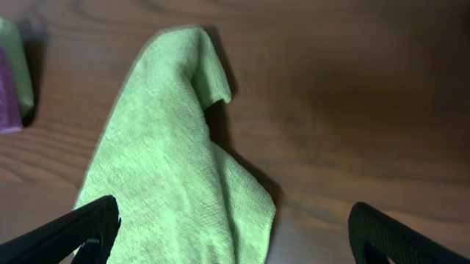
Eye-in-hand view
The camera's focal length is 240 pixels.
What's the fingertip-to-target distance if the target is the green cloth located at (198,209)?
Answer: about 126 mm
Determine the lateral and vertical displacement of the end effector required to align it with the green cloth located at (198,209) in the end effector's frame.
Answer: 31 mm left, 80 mm down
